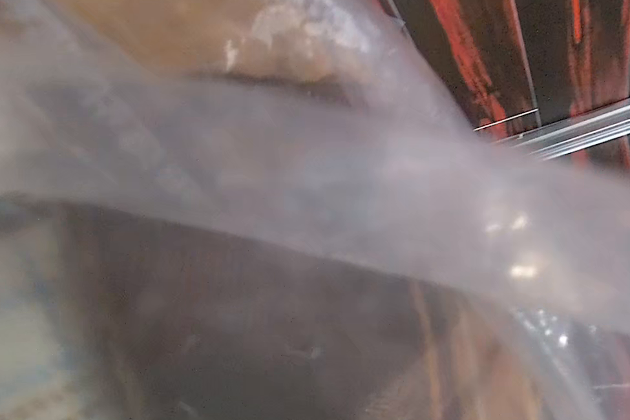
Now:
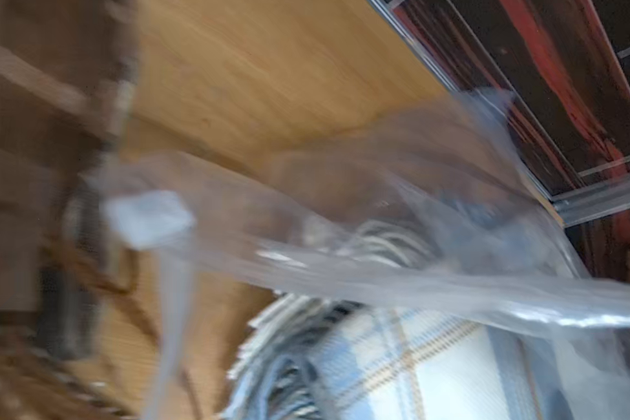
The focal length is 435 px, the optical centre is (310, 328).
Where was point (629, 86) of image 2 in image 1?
[519, 25]
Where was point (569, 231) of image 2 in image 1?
hidden
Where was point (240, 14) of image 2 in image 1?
out of view
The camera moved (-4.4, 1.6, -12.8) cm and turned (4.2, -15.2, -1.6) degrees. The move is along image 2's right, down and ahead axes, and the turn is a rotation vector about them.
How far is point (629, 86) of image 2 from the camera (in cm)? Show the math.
In image 1: (519, 25)
Lens distortion: small, but non-square pixels can throw off triangulation
Depth by eye ~ 56.3 cm
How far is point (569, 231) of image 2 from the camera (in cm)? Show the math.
In image 1: hidden, so can't triangulate
Depth by eye ~ 80.1 cm
